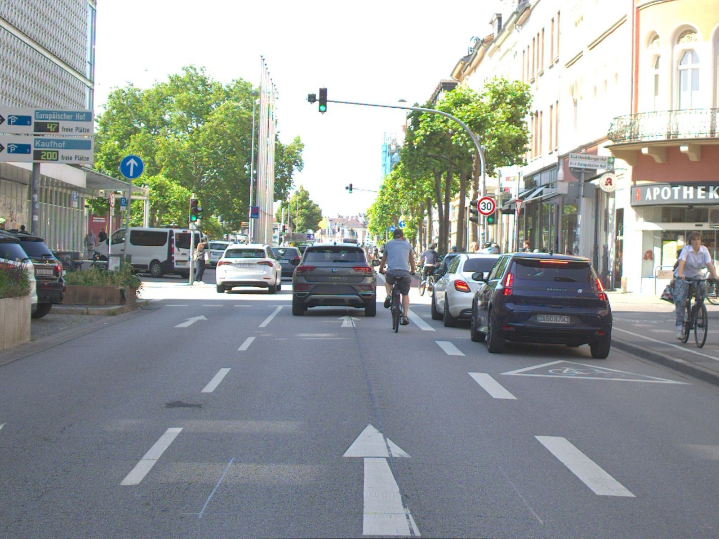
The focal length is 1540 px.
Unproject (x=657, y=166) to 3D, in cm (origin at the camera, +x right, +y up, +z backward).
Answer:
(994, 341, -5131)

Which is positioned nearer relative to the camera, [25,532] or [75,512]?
[25,532]

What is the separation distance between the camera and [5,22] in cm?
5730

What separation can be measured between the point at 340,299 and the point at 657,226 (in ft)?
76.4

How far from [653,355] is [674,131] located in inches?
1110

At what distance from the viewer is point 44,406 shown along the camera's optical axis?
47.3 feet

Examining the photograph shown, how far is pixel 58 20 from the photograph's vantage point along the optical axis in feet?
219

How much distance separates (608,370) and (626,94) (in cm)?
3817

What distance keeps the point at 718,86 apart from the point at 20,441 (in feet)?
133

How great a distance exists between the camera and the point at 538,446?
1223cm

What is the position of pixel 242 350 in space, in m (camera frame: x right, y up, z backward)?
(-1.64, -1.13, -21.69)

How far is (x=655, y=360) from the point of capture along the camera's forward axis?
22.5 m

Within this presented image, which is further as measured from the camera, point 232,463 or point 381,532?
point 232,463

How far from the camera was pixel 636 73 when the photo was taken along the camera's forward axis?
180 ft

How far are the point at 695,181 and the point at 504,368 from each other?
103 feet

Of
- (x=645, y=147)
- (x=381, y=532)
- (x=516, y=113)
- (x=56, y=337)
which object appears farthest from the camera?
(x=516, y=113)

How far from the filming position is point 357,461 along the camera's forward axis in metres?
10.9

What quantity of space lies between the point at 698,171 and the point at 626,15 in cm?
985

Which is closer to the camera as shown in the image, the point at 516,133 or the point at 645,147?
the point at 645,147

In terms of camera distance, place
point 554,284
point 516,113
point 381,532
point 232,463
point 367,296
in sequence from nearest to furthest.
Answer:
point 381,532
point 232,463
point 554,284
point 367,296
point 516,113

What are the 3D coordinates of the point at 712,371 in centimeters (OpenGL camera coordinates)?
(456, -131, -1989)

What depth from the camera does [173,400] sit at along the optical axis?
594 inches

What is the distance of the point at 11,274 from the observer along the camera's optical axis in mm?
21703
